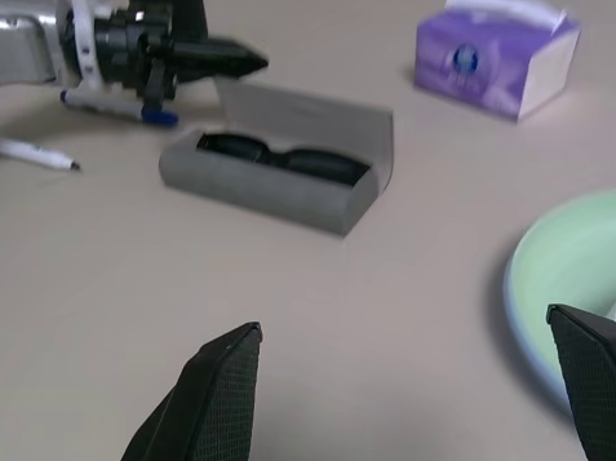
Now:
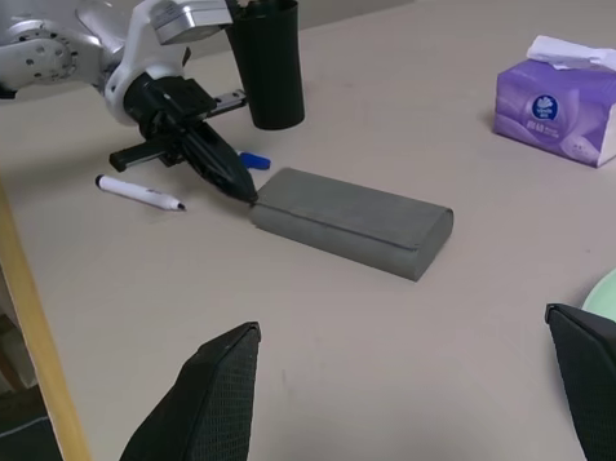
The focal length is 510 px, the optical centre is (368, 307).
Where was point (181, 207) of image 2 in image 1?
[75, 166]
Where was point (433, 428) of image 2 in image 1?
[372, 386]
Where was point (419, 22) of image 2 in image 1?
out of view
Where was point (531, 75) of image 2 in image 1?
[451, 26]
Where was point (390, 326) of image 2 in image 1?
[320, 284]
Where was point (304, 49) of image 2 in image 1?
out of view
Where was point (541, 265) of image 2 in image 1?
[470, 217]
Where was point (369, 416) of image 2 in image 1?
[305, 379]
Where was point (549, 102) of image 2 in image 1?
[470, 54]
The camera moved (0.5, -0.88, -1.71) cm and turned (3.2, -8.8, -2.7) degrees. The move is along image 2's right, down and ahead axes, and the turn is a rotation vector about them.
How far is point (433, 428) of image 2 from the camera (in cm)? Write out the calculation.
Match in image 1: (372, 386)
Lens distortion: small
Corrected for the turn = (372, 386) rotated by (-3.2, 8.8, 2.7) degrees = (447, 419)
Disparity in x = 447 − 433 = 14 px
Pixels from centre = 447 − 368 = 79 px
Depth = (focal length × move right − pixels from centre × move ahead) ÷ disparity = (510 × 0.5 − 79 × (-1.71)) ÷ 14 = (255 − (-135.09)) ÷ 14 = 390.09 ÷ 14 = 27.9 cm
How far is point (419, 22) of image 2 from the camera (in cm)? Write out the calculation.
Match in image 1: out of view, so can't triangulate
Depth ≈ 87.6 cm
